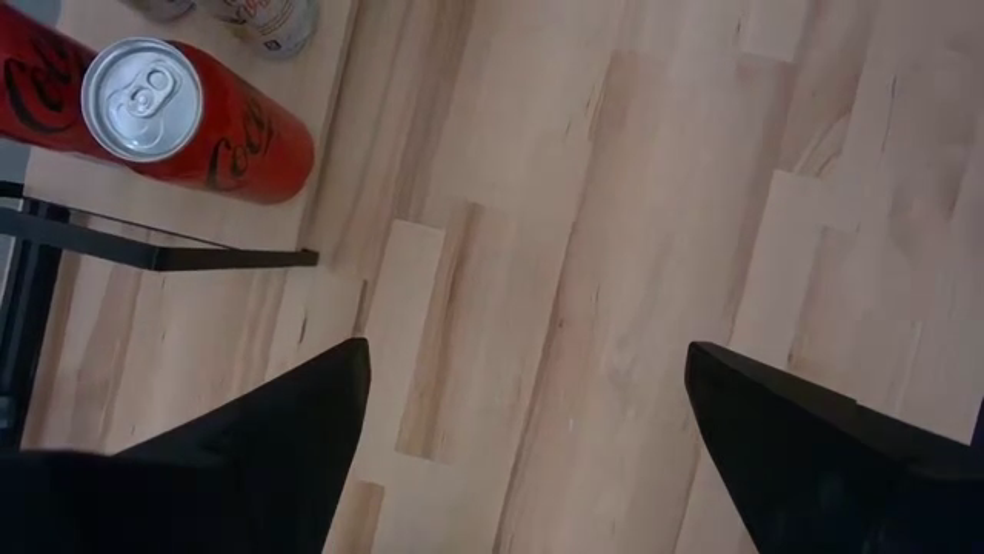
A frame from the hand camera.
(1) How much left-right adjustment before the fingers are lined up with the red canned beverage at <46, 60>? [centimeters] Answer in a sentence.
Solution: It's 23.1 centimetres left.
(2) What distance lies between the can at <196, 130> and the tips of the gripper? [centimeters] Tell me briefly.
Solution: 19.5 centimetres from the fingertips.
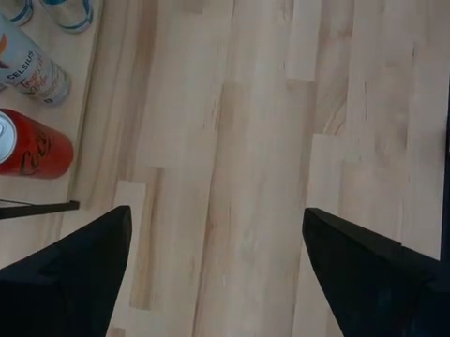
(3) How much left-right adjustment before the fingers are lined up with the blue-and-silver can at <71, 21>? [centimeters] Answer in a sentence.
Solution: It's 17.4 centimetres left.
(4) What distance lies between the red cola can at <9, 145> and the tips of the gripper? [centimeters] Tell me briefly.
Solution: 24.7 centimetres from the fingertips.
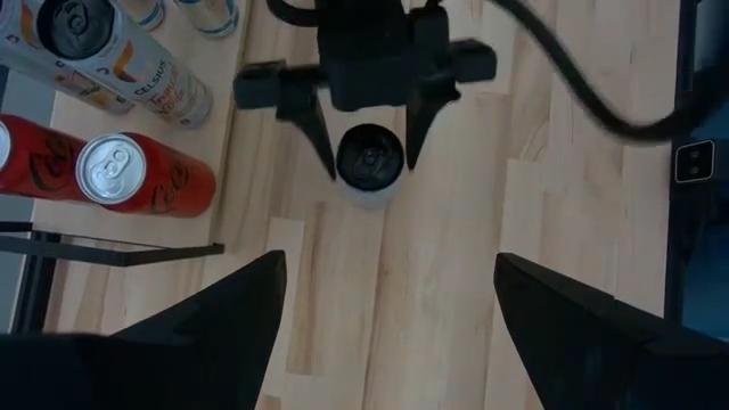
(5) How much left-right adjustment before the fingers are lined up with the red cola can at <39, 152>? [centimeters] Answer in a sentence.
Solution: It's 27.4 centimetres left.
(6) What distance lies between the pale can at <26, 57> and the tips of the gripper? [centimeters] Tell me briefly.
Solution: 35.1 centimetres from the fingertips.
